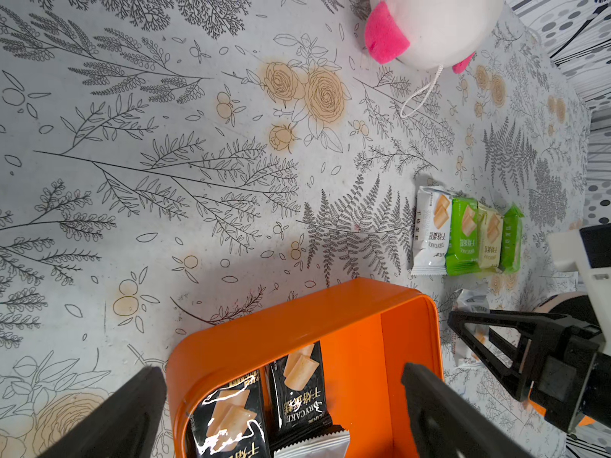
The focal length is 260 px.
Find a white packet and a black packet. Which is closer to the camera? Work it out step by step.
White packet: pixel (430, 245), depth ≈ 25.7 cm
Black packet: pixel (300, 406), depth ≈ 18.0 cm
Compare the depths: 18.0 < 25.7
Closer: black packet
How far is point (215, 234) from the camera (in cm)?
17.3
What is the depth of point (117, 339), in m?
0.148
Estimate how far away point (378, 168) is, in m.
0.242
